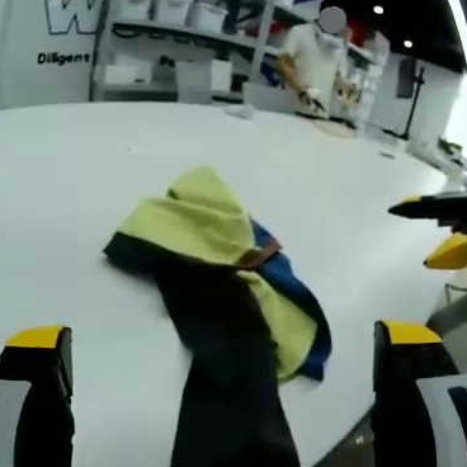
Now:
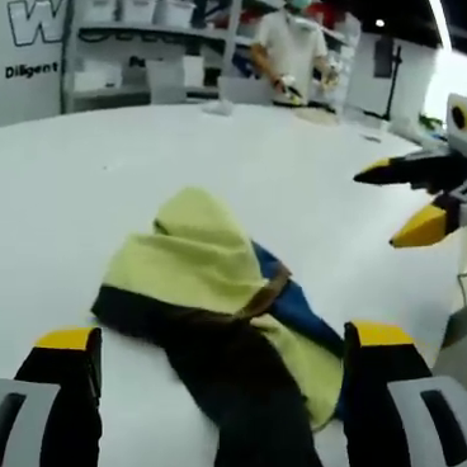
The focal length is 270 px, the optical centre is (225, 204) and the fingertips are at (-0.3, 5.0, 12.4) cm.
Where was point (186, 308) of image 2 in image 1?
[185, 256]
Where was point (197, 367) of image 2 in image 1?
[185, 304]
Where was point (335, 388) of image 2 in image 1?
[305, 344]
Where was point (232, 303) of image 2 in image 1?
[225, 258]
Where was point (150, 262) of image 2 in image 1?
[159, 218]
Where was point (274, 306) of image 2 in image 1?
[261, 267]
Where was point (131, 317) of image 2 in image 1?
[136, 259]
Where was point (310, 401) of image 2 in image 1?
[280, 349]
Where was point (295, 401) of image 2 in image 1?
[265, 346]
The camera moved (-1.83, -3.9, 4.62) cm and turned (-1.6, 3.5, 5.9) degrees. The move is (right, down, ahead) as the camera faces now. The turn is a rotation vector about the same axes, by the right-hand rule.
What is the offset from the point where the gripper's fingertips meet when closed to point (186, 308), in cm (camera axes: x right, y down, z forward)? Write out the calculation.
Match in image 1: (185, 256)
Lens distortion: too large to triangulate
Depth ≈ 21.2 cm
Right of the camera ≈ -3.2 cm
Down from the camera ≈ 8.6 cm
From the fingertips = (right, down, depth) - fingertips = (-3.2, 8.6, 21.2) - (-0.3, 5.0, 12.4) = (-2.9, 3.6, 8.8) cm
Between the fingers? no
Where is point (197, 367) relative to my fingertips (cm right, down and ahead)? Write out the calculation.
Match in image 1: (185, 304)
Lens distortion: too large to triangulate
Depth ≈ 18.2 cm
Right of the camera ≈ -2.2 cm
Down from the camera ≈ 12.6 cm
From the fingertips = (right, down, depth) - fingertips = (-2.2, 12.6, 18.2) - (-0.3, 5.0, 12.4) = (-1.9, 7.6, 5.8) cm
Between the fingers? no
